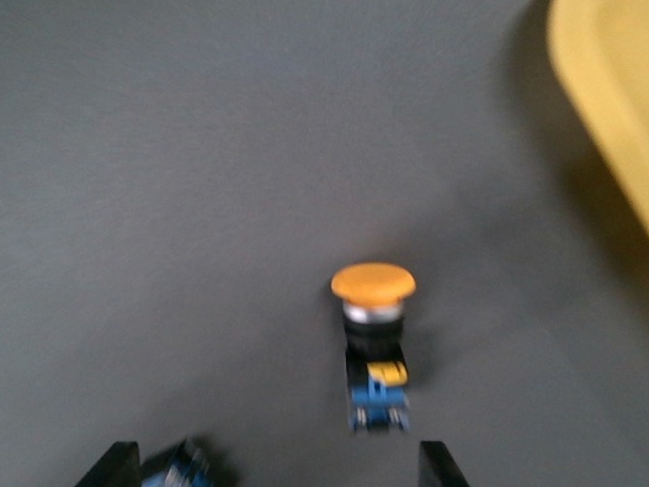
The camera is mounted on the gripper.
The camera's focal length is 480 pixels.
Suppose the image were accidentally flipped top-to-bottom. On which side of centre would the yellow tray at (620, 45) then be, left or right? right
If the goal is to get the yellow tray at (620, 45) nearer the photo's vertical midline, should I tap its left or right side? right
